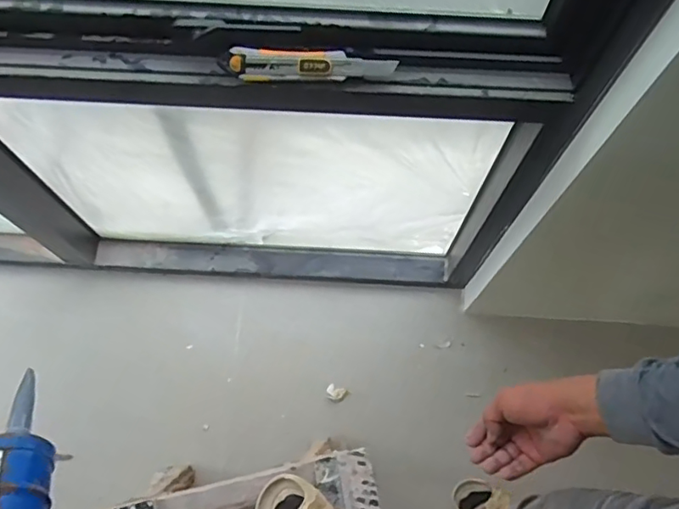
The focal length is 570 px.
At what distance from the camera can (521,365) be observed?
1.40 meters

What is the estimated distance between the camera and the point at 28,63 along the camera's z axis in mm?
732

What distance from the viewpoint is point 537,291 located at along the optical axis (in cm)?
131.4

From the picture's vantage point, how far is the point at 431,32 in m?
0.68

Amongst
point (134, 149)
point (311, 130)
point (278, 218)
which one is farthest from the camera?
point (278, 218)

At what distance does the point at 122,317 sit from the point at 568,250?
106.3 cm

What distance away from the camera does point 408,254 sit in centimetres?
142.6

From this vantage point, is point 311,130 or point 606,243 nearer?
point 311,130

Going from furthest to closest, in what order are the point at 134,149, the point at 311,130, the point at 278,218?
the point at 278,218
the point at 134,149
the point at 311,130

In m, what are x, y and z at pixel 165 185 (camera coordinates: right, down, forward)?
(-0.377, -0.149, 1.232)

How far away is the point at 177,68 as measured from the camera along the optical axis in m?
0.72

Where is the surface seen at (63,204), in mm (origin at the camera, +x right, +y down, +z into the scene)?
(-615, -110, 1273)

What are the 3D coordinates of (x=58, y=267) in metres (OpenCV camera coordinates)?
(-0.712, 0.034, 1.451)

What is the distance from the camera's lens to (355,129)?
930 mm

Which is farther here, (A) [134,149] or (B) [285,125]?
(A) [134,149]

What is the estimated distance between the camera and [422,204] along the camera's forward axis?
122.5 centimetres

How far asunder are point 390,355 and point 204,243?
1.795ft

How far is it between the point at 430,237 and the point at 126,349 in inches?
34.95

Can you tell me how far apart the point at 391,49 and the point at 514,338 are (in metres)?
0.94

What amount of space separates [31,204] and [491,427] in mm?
1009

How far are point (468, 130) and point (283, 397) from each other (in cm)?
79.6

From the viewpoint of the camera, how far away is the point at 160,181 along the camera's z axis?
3.971 ft
